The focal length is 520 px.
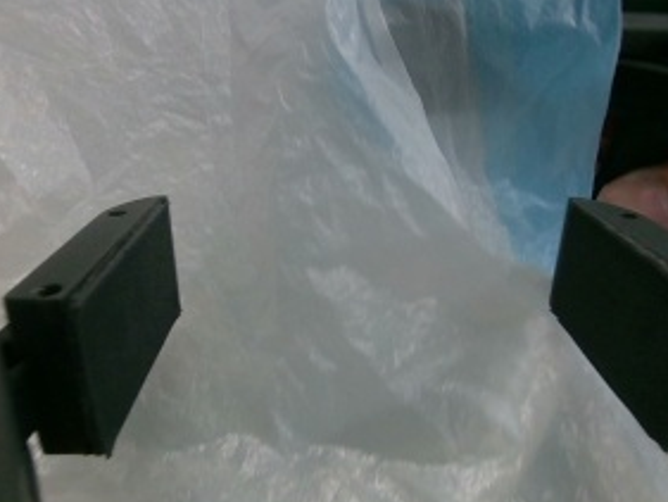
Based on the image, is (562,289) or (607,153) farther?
(607,153)

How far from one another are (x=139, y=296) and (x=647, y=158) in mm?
128

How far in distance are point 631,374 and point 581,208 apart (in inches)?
1.22

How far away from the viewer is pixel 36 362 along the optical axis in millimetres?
76

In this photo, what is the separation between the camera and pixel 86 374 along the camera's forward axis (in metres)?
0.08

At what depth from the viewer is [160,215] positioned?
0.342 ft

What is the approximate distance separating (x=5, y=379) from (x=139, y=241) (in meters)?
0.04

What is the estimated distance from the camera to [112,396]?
8.6 centimetres

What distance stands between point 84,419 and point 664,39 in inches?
5.40

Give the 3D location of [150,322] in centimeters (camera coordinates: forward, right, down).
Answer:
(10.0, -3.5, 1.4)

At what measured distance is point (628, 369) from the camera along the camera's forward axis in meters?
0.09

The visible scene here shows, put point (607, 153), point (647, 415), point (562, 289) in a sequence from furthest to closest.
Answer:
point (607, 153)
point (562, 289)
point (647, 415)

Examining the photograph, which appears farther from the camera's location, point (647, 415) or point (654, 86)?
point (654, 86)

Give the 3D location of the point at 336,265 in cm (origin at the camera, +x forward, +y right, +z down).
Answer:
(14.5, 0.1, 0.4)

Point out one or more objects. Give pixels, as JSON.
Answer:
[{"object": "white film", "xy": [334, 267]}]

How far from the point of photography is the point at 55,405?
0.08m

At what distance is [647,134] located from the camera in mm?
125

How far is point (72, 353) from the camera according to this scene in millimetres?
76
